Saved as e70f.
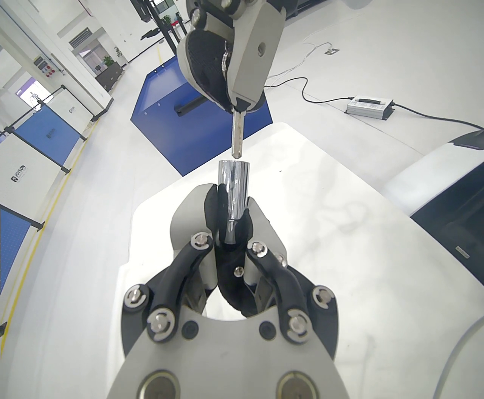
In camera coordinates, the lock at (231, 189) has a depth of 0.107 metres.
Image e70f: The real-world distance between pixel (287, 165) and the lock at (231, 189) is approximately 0.392 metres.
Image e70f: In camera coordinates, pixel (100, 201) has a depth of 2.164 metres.
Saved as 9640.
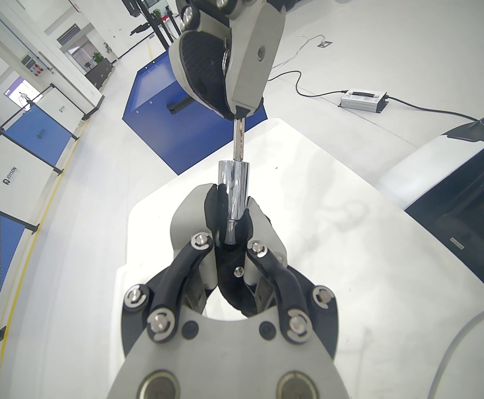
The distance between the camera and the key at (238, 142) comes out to 0.110 metres.
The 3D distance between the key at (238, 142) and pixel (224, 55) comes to 0.047 metres.
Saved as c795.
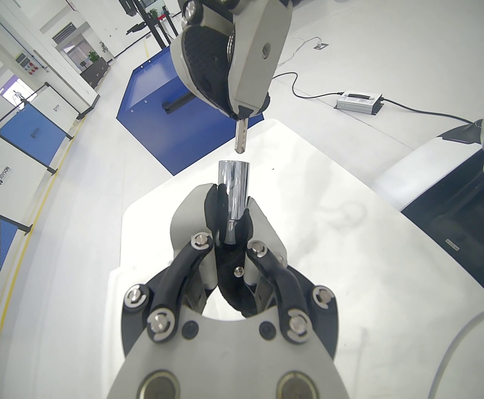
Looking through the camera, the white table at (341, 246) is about 0.302 metres away.
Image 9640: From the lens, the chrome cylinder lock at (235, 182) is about 0.115 metres away.
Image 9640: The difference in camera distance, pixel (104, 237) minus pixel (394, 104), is 0.534 metres.
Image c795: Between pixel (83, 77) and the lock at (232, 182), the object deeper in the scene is pixel (83, 77).
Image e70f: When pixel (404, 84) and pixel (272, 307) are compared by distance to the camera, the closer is pixel (272, 307).
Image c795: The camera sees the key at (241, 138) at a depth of 0.109 metres.
